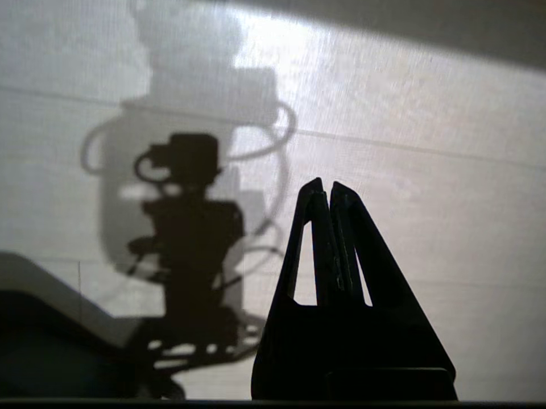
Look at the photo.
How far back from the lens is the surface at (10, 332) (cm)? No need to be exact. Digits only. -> 47
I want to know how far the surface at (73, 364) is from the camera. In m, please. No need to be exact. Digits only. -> 0.46
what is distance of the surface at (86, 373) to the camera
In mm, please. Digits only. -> 464
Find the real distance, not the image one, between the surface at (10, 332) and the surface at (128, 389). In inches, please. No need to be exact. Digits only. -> 7
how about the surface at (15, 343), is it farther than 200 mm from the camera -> Yep.
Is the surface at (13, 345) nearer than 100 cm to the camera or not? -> Yep.
